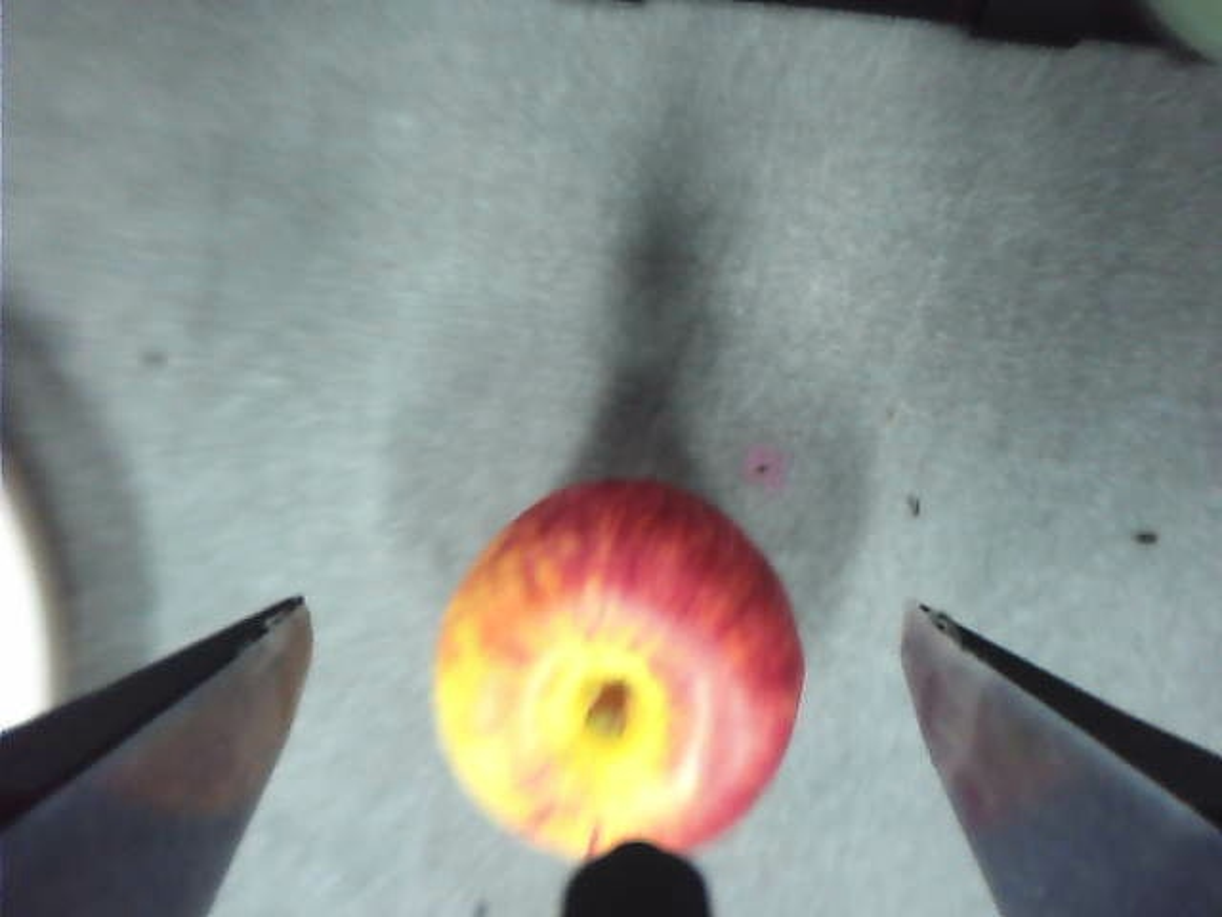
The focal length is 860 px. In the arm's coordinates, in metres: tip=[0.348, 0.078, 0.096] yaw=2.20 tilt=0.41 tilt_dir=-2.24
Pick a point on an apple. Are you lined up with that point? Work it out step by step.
Apple: pixel (615, 669)
Spot straight below the gripper: (635, 605)
Offset right in the picture ≈ -0.004 m
Offset up in the picture ≈ -0.012 m
Picture right, in the arm's axes = (cos(yaw), sin(yaw)) = (cos(2.20), sin(2.20)) = (-0.589, 0.808)
Picture up, in the arm's axes = (-sin(yaw), cos(yaw)) = (-0.808, -0.589)
Move = offset right × picture right + offset up × picture up = -0.004 × (-0.589, 0.808) + (-0.012) × (-0.808, -0.589) = (0.012, 0.004) m
Goal = tip + move = (0.348, 0.078) + (0.012, 0.004) = (0.360, 0.082) m
Length of the move = √(0.012² + 0.004²) = 0.013 m
Lined up (within 0.02 m)? 0.013 < 0.02, so yes
